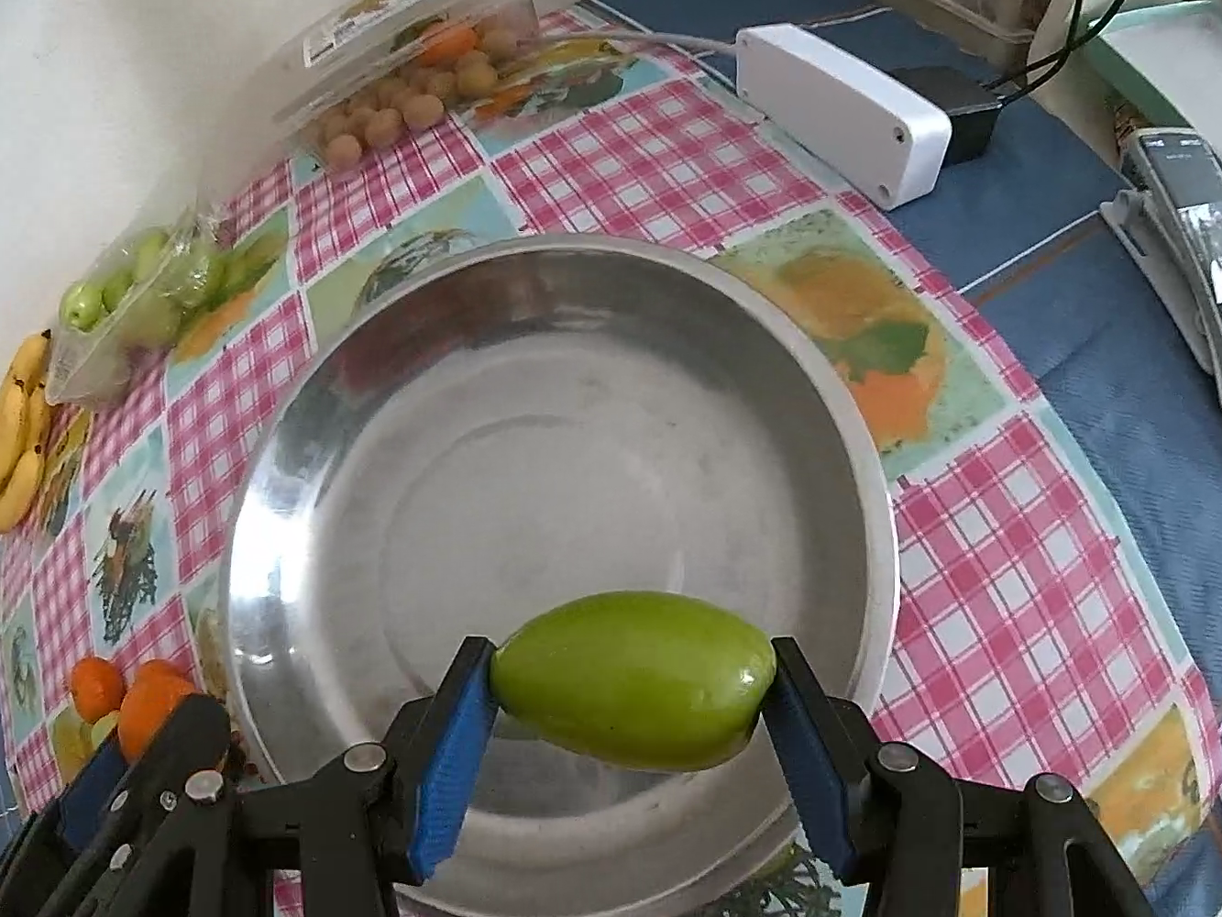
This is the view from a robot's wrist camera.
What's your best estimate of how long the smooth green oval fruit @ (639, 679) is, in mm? About 48 mm, I think.
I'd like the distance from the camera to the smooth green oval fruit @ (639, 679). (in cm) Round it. Its depth is about 9 cm.
